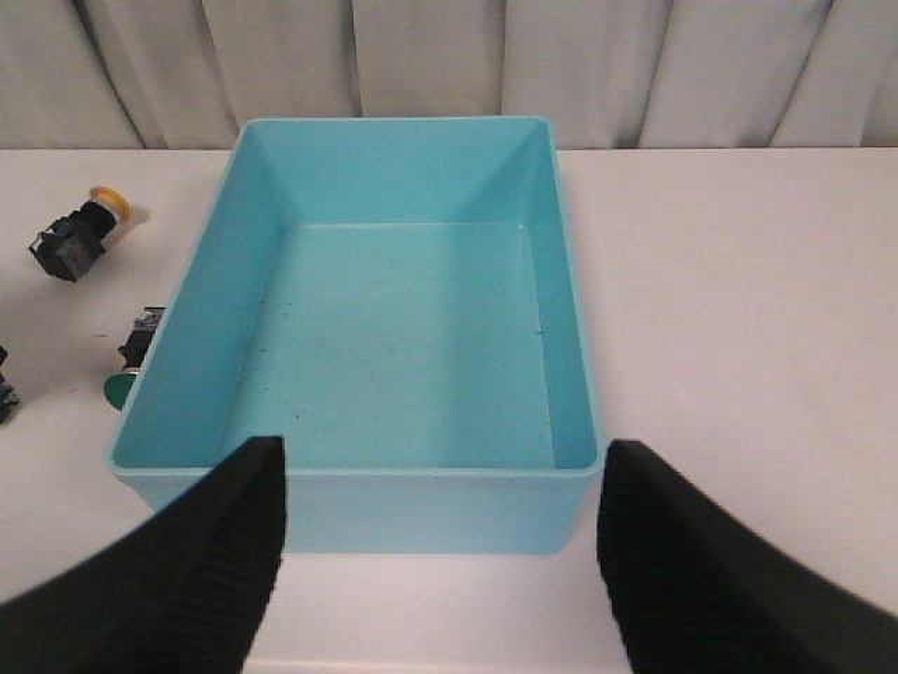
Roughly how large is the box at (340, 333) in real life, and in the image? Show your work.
Physical size: about 23.5 cm
Edge pixels: (158, 332), (581, 335)
Size in pixels = sqrt((581 - 158)^2 + (335 - 332)^2) = 423 px
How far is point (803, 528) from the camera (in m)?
0.412
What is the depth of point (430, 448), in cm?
44.6
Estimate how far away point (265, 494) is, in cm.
10.2
